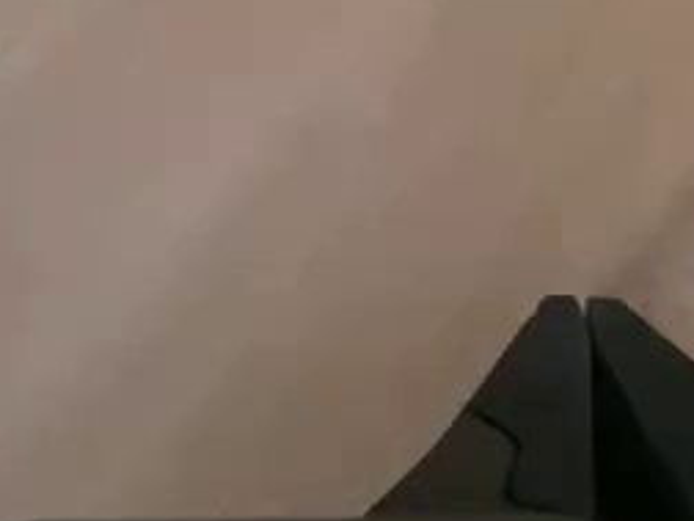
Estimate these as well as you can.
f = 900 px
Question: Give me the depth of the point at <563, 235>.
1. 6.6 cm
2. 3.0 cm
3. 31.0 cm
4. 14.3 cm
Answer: 4.

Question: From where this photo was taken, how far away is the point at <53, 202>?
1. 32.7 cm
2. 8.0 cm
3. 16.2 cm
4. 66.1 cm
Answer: 3.

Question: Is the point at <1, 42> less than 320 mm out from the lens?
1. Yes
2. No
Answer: 1.

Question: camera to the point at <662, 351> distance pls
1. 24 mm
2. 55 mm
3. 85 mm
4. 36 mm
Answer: 3.

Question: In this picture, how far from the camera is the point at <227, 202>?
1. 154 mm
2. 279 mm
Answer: 1.

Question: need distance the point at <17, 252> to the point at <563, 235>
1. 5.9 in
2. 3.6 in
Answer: 2.

